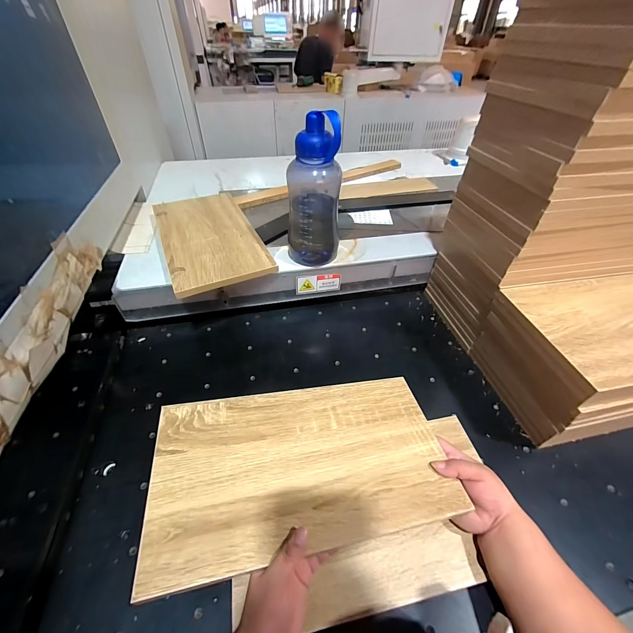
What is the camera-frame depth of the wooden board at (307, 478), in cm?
37.9
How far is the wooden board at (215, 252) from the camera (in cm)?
67.8
